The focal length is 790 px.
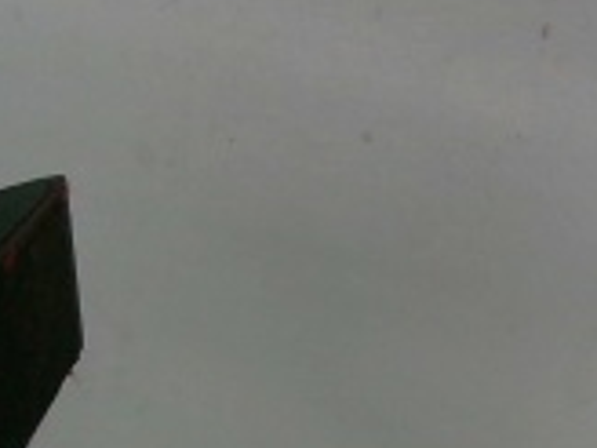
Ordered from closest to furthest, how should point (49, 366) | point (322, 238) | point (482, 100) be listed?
1. point (49, 366)
2. point (482, 100)
3. point (322, 238)

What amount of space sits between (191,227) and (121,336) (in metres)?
0.046

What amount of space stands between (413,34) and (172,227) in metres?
0.097

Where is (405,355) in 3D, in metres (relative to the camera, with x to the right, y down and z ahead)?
(0.034, 0.041, 0.254)

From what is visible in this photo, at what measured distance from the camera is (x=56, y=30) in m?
0.246

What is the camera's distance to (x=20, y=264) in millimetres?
82

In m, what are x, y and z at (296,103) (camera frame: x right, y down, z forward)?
(0.000, -0.037, 0.238)

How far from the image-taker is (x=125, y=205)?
25.7 centimetres

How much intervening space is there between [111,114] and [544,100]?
13.3cm

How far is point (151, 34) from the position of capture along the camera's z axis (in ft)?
0.790

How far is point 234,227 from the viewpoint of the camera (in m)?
0.252

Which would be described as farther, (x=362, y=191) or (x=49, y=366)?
(x=362, y=191)

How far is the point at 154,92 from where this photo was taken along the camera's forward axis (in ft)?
0.806

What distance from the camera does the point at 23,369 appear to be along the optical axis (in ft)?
0.275

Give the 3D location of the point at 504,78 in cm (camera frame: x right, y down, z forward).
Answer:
(6.0, -4.2, 22.5)

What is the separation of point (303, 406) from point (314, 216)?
0.211ft

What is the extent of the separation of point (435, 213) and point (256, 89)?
0.066 meters

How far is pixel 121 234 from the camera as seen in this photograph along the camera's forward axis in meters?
0.260

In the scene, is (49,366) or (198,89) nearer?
(49,366)

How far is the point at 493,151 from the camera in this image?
232 millimetres

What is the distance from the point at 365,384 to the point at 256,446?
0.044 meters

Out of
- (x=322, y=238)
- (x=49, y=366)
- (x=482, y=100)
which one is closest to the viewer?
(x=49, y=366)
